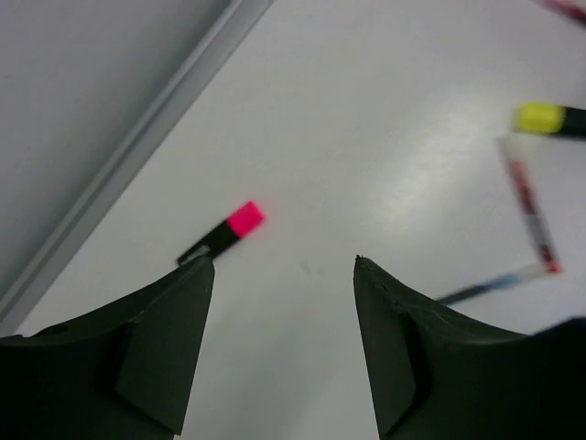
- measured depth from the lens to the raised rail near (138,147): 414 millimeters
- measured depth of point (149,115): 419 millimeters
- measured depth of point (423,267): 353 millimeters
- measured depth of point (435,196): 358 millimeters
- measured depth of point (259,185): 385 millimeters
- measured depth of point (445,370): 58 millimeters
